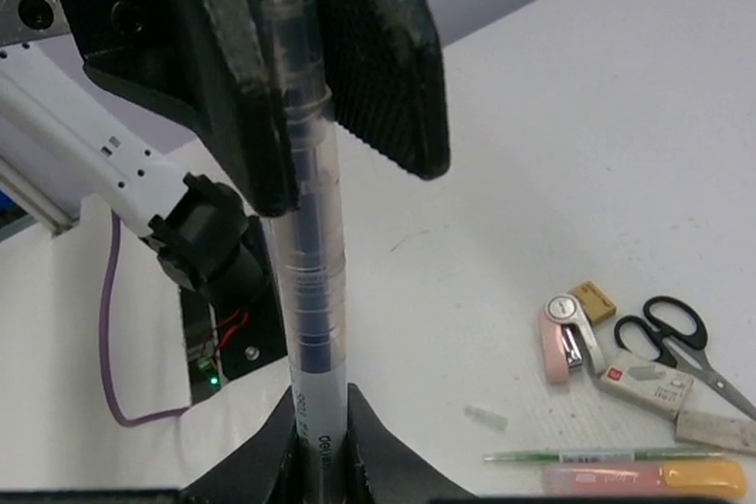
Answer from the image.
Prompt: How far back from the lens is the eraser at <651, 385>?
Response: Maybe 38.7 centimeters.

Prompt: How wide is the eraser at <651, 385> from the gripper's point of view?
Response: About 3.3 centimeters, judging by the image.

